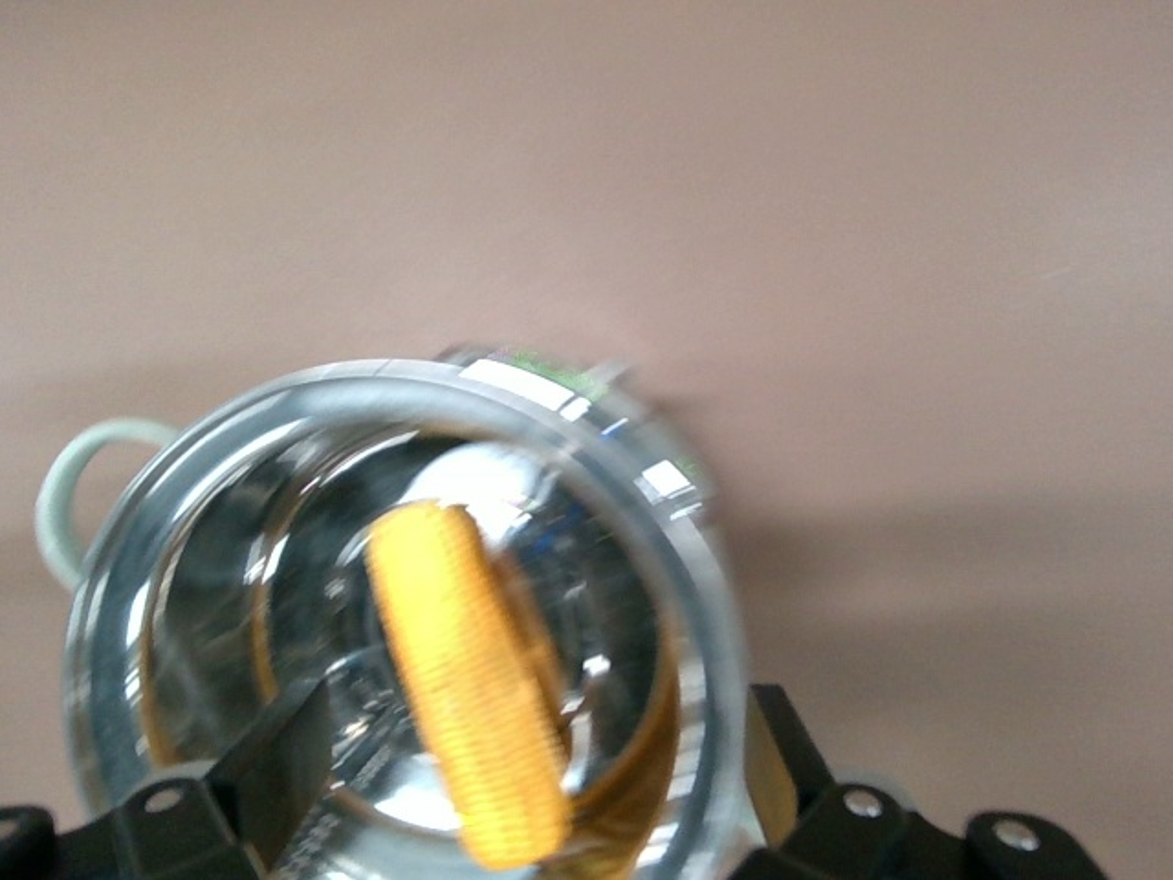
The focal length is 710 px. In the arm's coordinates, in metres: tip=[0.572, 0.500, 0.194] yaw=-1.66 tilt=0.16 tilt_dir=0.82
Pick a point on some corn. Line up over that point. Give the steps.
Corn: pixel (470, 682)
Spot straight below the gripper: (616, 553)
Offset right in the picture ≈ -0.037 m
Offset up in the picture ≈ -0.019 m
Picture right, in the arm's axes = (cos(yaw), sin(yaw)) = (cos(-1.66), sin(-1.66)) = (-0.089, -0.996)
Picture up, in the arm's axes = (-sin(yaw), cos(yaw)) = (0.996, -0.089)
Move = offset right × picture right + offset up × picture up = -0.037 × (-0.089, -0.996) + (-0.019) × (0.996, -0.089) = (-0.016, 0.039) m
New position = tip + move = (0.572, 0.500) + (-0.016, 0.039) = (0.556, 0.539) m
Distance to move = √((-0.016)² + 0.039²) = 0.042 m
Lined up before the move (within 0.02 m)? 0.042 ≥ 0.02, so no
